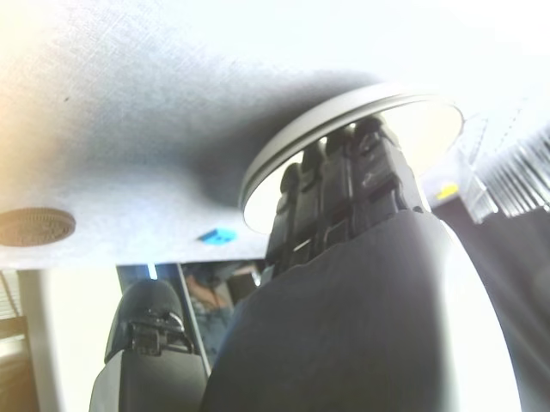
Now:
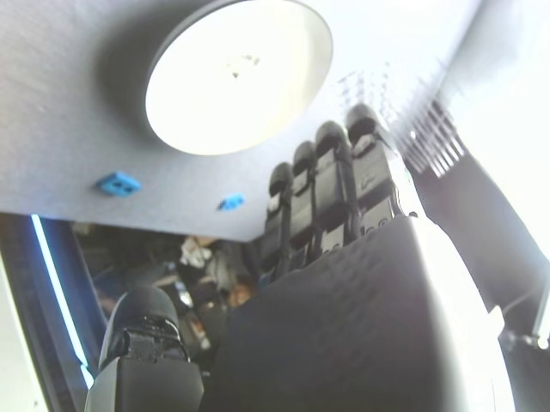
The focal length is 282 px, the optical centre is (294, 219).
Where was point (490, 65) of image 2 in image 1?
out of view
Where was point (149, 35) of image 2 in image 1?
[256, 128]
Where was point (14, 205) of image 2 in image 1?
[131, 260]
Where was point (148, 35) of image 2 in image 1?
[255, 128]
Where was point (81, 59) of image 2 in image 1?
[191, 158]
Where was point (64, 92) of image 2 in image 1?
[174, 184]
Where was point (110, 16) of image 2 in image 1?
[219, 121]
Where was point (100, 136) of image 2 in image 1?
[204, 207]
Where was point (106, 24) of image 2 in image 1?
[216, 128]
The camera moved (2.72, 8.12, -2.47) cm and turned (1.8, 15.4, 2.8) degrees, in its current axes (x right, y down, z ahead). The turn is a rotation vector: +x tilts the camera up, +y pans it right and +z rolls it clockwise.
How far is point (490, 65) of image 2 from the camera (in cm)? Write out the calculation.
Same point in image 1: out of view, so can't triangulate
Estimated depth ≈ 44.5 cm
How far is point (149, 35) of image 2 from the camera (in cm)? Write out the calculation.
Same point in image 1: (256, 128)
Lens distortion: small
Corrected for the turn = (256, 128) rotated by (-1.8, -15.4, -2.8) degrees = (170, 135)
Parallax in y = 135 − 35 = 100 px
Pixels from centre = 135 − 219 = -84 px
Depth = (focal length × move down − pixels from centre × move ahead) ÷ parallax = (282 × 8.12 − (-84) × (-2.47)) ÷ 100 = (2289.84 − 207.48) ÷ 100 = 2082.36 ÷ 100 = 20.8 cm
